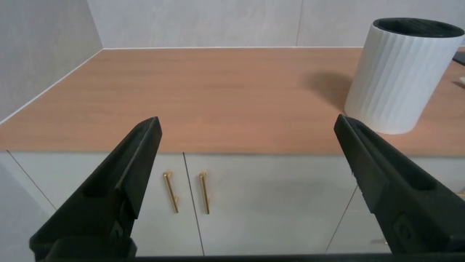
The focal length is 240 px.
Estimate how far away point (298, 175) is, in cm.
52.8
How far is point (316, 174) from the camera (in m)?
0.53
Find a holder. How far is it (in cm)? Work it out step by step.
Location: (399, 73)
Edges: (362, 48), (434, 89)
Span in the image = √((434 - 362)² + (89 - 48)²) = 83 px
Real span ≈ 14.8 cm
Distance from the camera = focal length · real span / span in the image = 240 · 14.8 / 83 = 42.8 cm
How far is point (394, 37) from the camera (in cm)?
40.2
